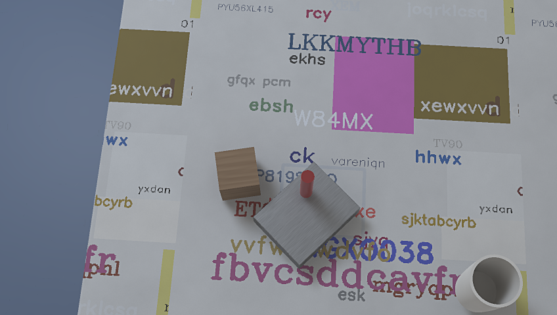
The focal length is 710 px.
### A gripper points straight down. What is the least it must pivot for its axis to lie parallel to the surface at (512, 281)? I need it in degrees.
1

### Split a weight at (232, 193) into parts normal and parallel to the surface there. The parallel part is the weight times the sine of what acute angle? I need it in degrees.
90

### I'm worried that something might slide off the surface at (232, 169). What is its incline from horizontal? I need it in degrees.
0

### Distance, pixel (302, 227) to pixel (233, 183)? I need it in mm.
74

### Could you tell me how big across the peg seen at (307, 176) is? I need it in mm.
12

